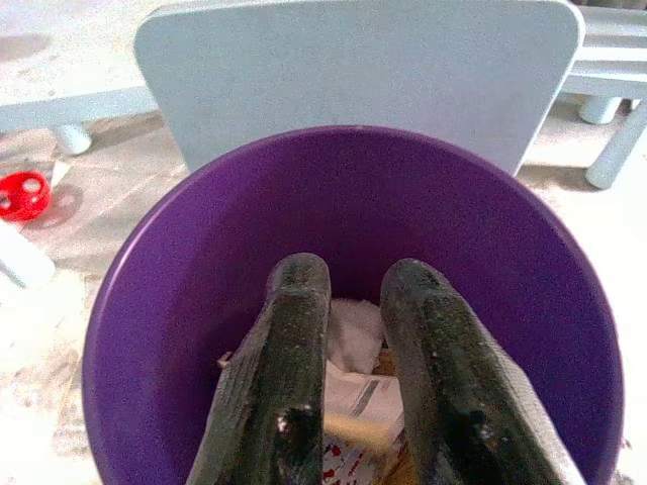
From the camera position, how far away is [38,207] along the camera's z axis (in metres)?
1.048

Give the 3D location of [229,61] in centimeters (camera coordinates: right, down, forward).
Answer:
(-8.1, -15.4, 34.7)

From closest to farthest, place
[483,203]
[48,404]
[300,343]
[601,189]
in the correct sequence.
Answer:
[300,343], [483,203], [48,404], [601,189]

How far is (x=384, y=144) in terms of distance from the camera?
303 millimetres

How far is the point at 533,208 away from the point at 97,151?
4.102 feet

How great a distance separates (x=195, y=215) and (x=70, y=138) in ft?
3.617

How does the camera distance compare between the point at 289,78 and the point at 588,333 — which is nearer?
the point at 588,333

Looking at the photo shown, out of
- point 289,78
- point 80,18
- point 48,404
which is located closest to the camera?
point 289,78

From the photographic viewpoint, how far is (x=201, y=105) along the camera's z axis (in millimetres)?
382

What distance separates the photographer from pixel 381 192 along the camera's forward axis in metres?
0.337

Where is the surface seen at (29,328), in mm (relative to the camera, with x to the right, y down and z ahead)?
(-652, 192, 902)

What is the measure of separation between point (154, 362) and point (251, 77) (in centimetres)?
24.5

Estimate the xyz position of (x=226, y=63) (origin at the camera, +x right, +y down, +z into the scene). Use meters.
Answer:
(-0.084, -0.153, 0.349)

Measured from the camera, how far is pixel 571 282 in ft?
0.804

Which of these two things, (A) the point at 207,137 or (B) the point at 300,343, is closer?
(B) the point at 300,343

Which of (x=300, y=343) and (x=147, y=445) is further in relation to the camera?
(x=147, y=445)

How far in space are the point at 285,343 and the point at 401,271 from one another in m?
0.042

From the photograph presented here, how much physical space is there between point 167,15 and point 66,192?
0.984 meters

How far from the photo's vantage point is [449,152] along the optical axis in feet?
0.946

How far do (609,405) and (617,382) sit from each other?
0.012 metres

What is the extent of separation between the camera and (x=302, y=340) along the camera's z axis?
63 millimetres

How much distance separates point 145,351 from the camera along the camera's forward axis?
264mm

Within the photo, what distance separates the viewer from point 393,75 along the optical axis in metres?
0.350
